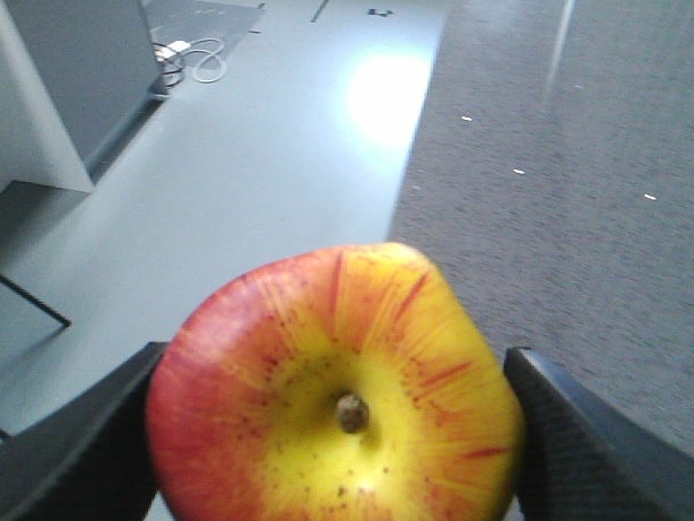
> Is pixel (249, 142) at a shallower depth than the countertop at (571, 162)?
No
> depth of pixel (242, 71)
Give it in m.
About 2.445 m
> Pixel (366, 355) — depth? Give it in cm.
About 9.9 cm
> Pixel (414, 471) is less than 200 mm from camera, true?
Yes
